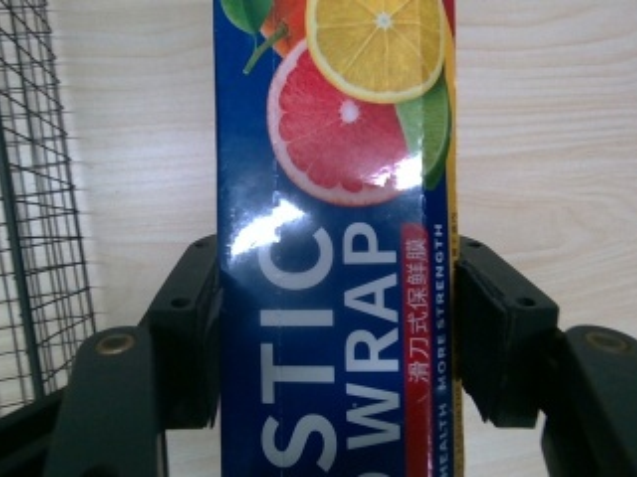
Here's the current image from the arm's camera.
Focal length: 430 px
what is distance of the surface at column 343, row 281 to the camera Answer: Roughly 8.3 cm.
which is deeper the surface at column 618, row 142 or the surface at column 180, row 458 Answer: The surface at column 618, row 142.
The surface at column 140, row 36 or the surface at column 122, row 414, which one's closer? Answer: The surface at column 122, row 414.
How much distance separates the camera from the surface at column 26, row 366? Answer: Roughly 21.0 cm.
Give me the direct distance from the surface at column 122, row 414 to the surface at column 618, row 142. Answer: Roughly 32.1 cm.
